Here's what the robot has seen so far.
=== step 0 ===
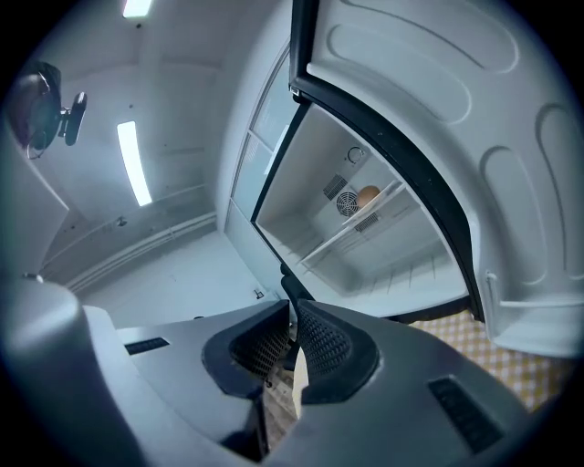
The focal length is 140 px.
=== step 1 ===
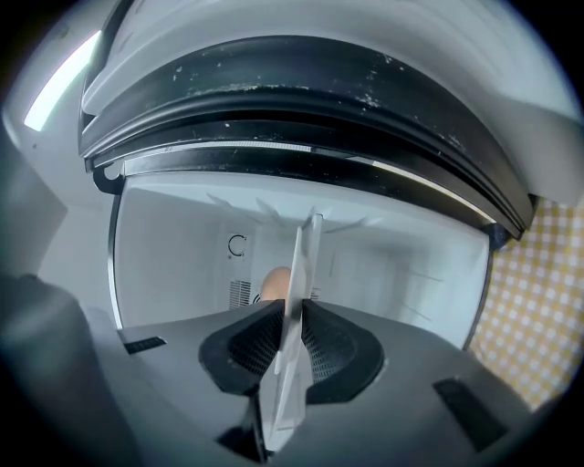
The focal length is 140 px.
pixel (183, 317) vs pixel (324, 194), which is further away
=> pixel (183, 317)
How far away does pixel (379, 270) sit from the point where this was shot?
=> around 10.8 inches
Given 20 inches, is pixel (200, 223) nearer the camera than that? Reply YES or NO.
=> YES
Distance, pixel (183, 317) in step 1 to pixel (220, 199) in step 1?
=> around 8.7 inches
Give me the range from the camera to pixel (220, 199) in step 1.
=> around 4.5 inches
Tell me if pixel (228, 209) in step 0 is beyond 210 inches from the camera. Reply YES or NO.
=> NO
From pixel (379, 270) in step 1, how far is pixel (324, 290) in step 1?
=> around 5.1 inches
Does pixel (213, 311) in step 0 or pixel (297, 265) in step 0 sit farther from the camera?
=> pixel (213, 311) in step 0
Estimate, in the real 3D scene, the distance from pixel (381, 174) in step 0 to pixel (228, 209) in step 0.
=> around 95.9 inches
